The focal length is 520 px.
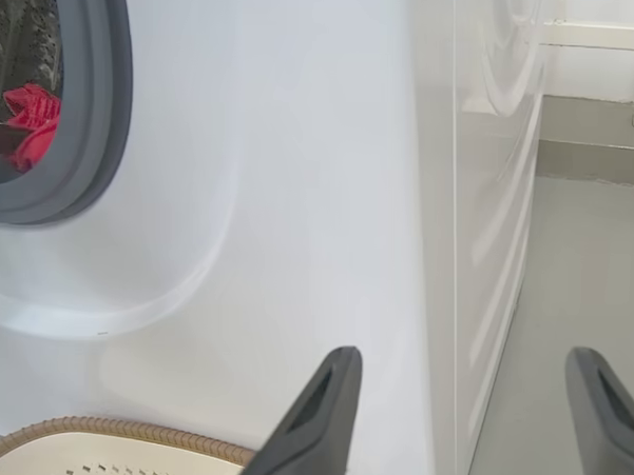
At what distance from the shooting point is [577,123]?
98.6cm

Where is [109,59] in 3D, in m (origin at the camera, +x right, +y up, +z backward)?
(-0.089, 0.077, -0.271)

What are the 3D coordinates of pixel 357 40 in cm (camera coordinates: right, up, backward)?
(1.4, 6.7, -19.1)

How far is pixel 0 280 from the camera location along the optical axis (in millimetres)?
432

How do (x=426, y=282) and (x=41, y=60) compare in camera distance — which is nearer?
(x=426, y=282)

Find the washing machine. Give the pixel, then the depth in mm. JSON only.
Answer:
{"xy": [321, 164], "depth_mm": 226}

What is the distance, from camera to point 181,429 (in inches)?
16.51

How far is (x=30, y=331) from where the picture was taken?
0.423 metres

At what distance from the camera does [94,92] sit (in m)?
0.284

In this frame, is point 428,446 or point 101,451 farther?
point 101,451

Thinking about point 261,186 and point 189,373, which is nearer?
point 261,186

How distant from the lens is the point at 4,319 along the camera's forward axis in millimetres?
434

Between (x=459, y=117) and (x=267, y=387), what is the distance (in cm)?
20.3

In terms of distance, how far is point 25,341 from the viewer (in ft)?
1.426

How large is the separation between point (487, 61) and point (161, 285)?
9.11 inches

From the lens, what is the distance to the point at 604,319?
624 mm

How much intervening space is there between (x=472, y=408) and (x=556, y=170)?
0.697 meters

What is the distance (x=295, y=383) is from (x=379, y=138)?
178mm
